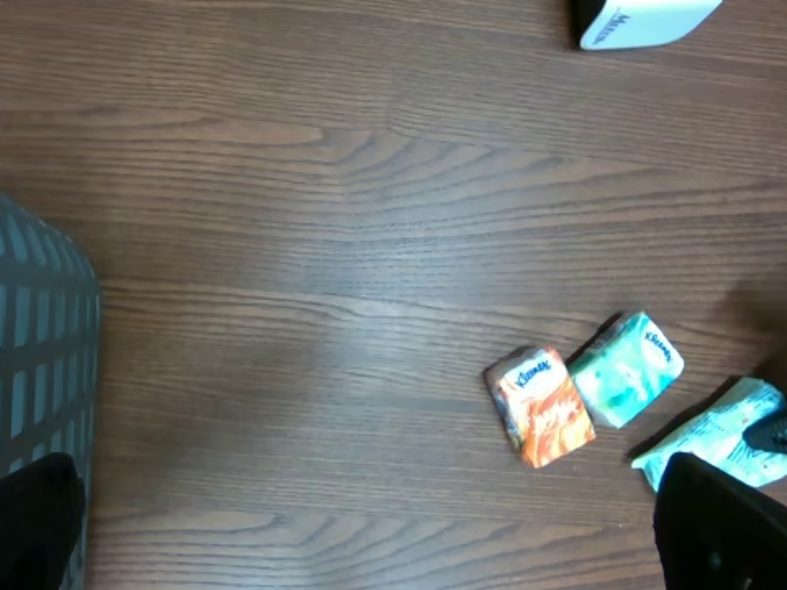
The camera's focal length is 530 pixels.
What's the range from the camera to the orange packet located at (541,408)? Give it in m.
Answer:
0.375 m, roughly.
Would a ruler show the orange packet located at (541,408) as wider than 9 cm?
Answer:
nope
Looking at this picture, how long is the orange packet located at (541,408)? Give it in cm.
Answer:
Roughly 7.8 cm at its longest.
